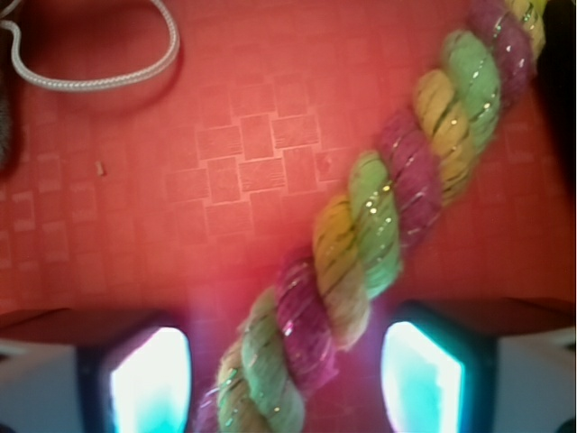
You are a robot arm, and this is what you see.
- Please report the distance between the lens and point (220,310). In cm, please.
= 6.3
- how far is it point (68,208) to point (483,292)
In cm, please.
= 9.3
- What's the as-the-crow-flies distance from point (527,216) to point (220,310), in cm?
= 6.9
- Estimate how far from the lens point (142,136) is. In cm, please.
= 6.4
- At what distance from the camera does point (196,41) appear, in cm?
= 6.4
